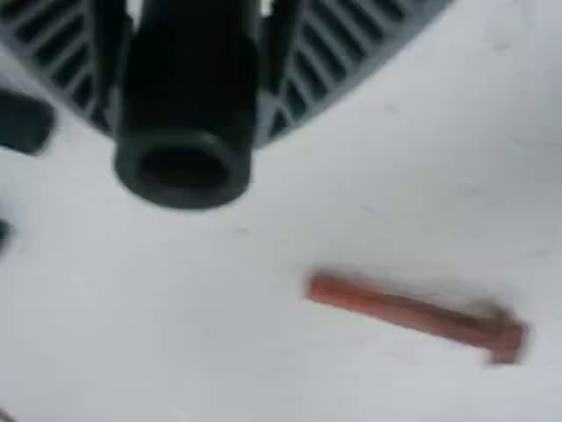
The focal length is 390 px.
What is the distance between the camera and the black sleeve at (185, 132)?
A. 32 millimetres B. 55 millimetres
B.
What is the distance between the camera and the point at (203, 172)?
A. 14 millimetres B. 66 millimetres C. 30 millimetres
B.
